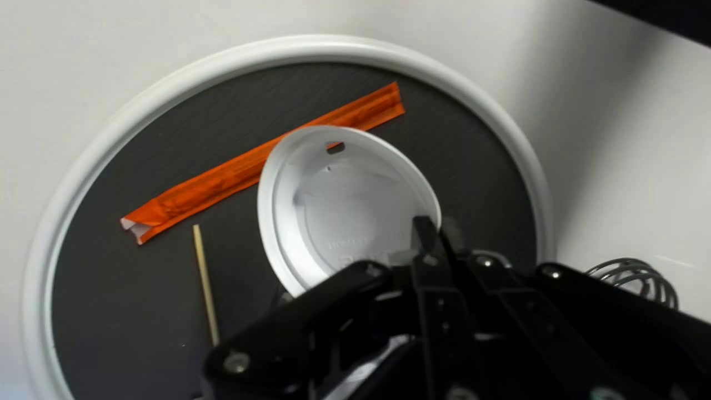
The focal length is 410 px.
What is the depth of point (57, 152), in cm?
28.3
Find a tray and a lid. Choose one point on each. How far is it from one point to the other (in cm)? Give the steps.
Tray: pixel (322, 49), depth ≈ 30.2 cm
Lid: pixel (350, 194), depth ≈ 18.0 cm
Offset across the image ≈ 11.2 cm
Depth offset = 30.2 − 18.0 = 12.2 cm
Total distance = √(offset across the image² + depth offset²) = √(11.2² + 12.2²) = 16.6 cm
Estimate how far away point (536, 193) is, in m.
0.37
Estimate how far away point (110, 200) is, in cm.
28.7
